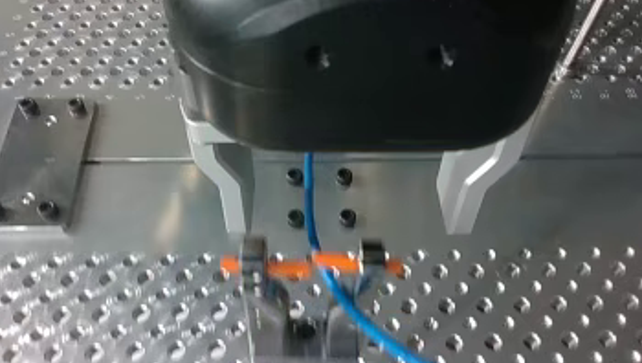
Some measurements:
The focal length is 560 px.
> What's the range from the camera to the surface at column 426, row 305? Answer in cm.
29.6
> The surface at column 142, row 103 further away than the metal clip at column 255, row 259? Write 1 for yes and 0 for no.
1
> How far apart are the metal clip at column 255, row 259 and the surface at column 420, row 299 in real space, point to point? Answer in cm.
19.5
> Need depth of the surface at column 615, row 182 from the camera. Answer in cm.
35.1
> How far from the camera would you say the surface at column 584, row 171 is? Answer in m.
0.355
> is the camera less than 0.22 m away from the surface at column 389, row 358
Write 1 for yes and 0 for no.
0
